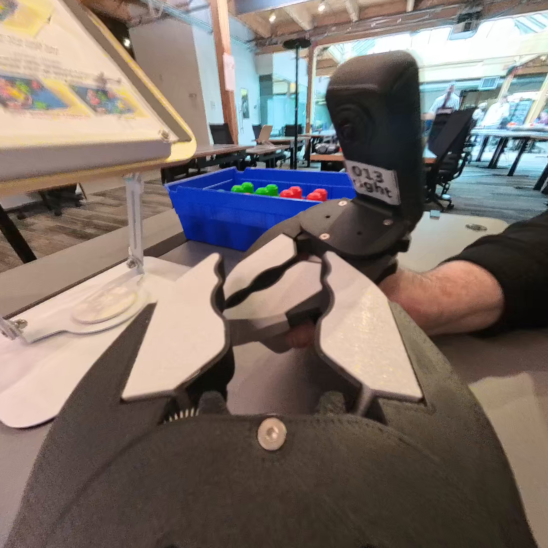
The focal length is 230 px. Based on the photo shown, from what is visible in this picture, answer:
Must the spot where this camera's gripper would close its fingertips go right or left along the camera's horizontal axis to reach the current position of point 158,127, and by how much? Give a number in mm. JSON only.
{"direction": "left", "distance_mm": 131}

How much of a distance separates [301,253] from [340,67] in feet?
0.35

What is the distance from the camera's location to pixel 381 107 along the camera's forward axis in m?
0.10

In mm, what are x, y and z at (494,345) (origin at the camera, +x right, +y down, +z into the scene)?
(214, 69, 223)

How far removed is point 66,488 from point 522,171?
7.15 metres

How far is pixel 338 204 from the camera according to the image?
177 mm

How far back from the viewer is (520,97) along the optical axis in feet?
16.38

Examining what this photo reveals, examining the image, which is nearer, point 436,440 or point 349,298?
point 436,440

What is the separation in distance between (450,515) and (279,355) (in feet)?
0.60

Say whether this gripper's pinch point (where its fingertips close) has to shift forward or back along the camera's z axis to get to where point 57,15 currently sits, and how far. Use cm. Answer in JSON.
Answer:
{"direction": "forward", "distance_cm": 9.3}

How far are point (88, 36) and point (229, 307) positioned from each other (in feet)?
1.14

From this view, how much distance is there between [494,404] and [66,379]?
346 mm

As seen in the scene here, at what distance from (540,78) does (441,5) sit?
8.657 feet

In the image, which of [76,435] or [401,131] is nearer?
[76,435]

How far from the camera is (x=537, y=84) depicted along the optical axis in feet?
16.30

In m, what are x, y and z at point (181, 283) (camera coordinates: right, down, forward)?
(-0.040, 0.004, 0.101)

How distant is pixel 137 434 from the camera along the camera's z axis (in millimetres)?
52

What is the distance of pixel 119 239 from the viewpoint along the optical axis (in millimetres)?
446

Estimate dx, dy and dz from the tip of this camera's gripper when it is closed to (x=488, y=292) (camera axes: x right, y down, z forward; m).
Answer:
(0.189, 0.026, 0.060)

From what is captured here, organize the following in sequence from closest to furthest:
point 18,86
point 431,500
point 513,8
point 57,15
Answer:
point 431,500 < point 18,86 < point 57,15 < point 513,8

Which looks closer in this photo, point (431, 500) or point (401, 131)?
point (431, 500)

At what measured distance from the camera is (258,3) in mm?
3347

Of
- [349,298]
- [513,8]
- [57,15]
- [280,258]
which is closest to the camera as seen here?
[349,298]

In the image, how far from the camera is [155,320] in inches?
3.22

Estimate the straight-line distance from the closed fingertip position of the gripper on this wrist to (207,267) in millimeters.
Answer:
46

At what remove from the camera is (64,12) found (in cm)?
24.5

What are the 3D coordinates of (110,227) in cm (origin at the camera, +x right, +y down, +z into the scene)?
(-189.6, -53.4, 266.3)
